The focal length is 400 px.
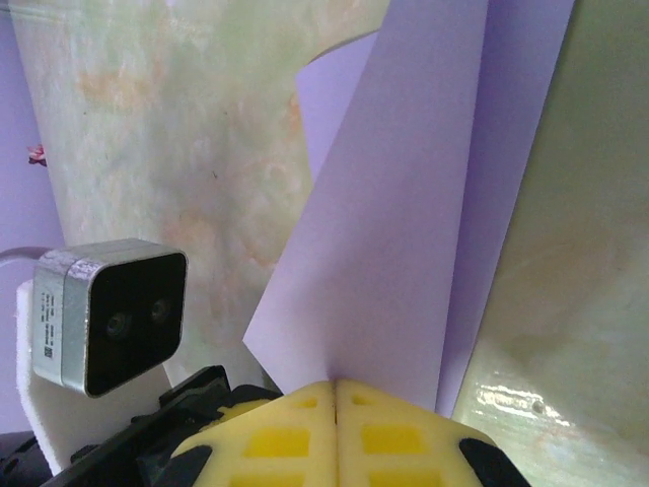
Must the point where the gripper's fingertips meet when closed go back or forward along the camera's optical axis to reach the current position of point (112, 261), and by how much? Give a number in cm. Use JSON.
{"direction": "forward", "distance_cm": 2.2}

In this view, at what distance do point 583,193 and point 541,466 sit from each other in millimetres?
64

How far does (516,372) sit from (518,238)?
0.03 meters

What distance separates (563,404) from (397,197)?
0.192 feet

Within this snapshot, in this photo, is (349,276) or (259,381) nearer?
(349,276)

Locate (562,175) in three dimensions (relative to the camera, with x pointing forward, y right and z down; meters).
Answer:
(0.078, 0.047, -0.014)

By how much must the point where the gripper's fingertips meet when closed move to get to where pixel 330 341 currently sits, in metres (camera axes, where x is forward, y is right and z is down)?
(0.002, -0.001, -0.013)

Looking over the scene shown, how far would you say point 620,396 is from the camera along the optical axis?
0.08 metres

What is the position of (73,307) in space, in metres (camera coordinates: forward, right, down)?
(0.111, -0.072, 0.018)

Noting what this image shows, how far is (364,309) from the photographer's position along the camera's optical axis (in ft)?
0.31

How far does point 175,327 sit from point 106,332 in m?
0.03

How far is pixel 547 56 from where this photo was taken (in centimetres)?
7.5

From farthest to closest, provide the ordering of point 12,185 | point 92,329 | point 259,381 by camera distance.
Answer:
point 12,185 > point 259,381 > point 92,329

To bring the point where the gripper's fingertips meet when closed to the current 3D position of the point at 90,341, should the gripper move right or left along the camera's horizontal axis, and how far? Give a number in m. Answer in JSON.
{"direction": "left", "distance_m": 0.069}

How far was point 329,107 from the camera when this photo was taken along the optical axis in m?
0.12

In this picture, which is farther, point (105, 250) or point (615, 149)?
point (105, 250)

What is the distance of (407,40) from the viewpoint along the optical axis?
0.264ft

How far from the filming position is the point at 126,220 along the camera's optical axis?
30.7cm

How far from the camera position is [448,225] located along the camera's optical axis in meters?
0.09

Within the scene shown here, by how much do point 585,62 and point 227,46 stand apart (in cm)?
13.1

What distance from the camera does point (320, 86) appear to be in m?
0.12

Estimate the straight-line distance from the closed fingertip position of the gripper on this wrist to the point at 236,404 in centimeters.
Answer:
6.8

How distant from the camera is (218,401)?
15.0cm

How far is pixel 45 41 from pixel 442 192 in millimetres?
493

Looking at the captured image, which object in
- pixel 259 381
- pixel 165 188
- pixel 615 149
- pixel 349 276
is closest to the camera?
pixel 615 149

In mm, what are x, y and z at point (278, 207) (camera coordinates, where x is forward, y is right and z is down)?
(152, -19, -14)

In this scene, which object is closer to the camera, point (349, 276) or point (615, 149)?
point (615, 149)
